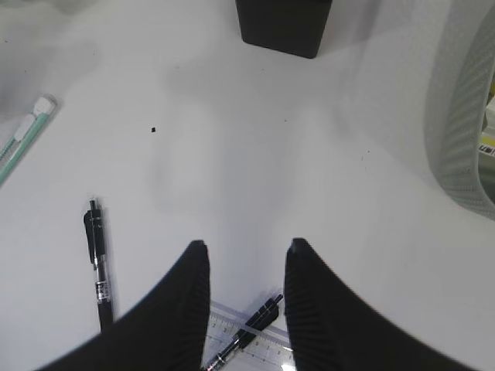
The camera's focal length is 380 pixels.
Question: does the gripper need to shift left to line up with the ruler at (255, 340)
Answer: No.

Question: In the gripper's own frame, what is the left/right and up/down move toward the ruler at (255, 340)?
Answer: Right: 1.1 centimeters / down: 20.5 centimeters.

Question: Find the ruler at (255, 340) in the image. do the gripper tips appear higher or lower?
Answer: Higher.

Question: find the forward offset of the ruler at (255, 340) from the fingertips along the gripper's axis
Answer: 14.6 centimeters.

